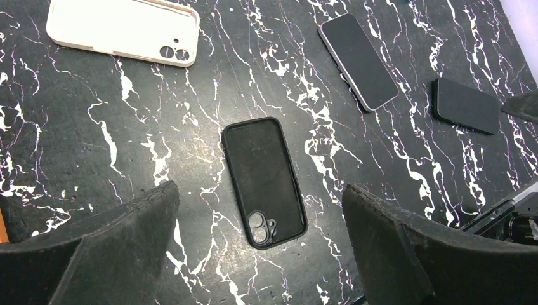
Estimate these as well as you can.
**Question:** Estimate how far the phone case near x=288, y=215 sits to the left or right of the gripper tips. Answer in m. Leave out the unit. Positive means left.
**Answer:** -0.032

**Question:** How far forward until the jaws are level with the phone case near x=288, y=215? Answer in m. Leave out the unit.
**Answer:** 0.077

